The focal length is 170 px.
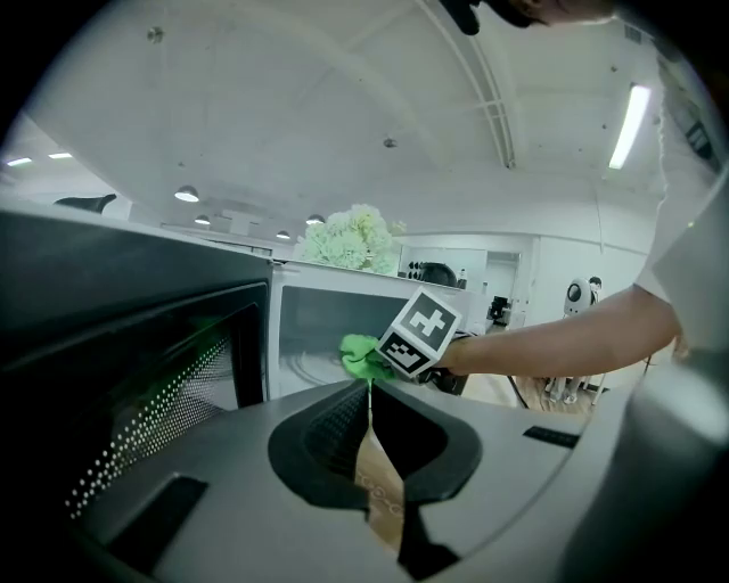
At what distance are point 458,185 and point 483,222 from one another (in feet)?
2.952

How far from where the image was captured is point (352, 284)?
0.240 metres

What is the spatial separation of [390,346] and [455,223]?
3459 mm

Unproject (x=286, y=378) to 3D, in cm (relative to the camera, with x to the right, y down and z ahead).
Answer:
(-14.6, 15.8, 27.9)

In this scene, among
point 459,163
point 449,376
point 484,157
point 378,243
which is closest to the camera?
point 449,376

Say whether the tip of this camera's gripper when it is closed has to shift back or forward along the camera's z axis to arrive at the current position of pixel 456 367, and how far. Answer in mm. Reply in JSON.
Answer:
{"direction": "forward", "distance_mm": 92}

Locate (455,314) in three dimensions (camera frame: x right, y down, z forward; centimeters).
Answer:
(10.0, 2.5, 18.2)

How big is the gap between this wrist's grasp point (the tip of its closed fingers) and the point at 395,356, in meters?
0.094

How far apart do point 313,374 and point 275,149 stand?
4296 mm

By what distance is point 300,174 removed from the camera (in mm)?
3554

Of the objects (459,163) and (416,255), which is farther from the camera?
(416,255)

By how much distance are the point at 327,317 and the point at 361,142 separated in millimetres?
3560

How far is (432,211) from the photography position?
3.172 meters

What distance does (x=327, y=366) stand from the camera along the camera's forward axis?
350 mm

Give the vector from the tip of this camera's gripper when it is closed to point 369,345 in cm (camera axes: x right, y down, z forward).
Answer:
(-0.2, 4.5, 20.0)

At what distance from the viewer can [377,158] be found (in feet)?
9.818

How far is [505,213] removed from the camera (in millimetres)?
2291

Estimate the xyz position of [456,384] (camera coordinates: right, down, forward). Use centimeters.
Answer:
(13.2, 13.6, 22.0)

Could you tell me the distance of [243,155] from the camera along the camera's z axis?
2.663 meters

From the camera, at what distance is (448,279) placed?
88.3 cm

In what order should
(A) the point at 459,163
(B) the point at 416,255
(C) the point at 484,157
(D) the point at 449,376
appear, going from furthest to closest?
(B) the point at 416,255, (A) the point at 459,163, (C) the point at 484,157, (D) the point at 449,376

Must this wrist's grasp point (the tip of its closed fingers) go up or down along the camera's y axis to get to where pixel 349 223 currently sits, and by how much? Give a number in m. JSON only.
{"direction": "up", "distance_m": 0.169}

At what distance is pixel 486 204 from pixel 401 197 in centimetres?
181.9

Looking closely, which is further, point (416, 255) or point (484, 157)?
point (416, 255)

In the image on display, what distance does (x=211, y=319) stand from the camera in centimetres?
7.2

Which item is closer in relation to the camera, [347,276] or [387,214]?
[347,276]

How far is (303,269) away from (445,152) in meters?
3.733
